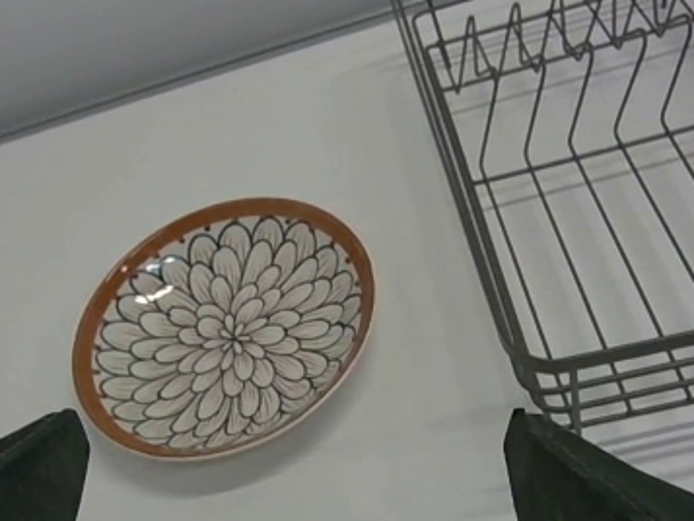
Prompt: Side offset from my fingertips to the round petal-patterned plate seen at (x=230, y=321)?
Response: 5.6 centimetres left

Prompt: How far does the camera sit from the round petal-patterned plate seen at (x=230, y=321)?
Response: around 52.0 centimetres

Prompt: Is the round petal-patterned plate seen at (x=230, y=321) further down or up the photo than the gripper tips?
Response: up

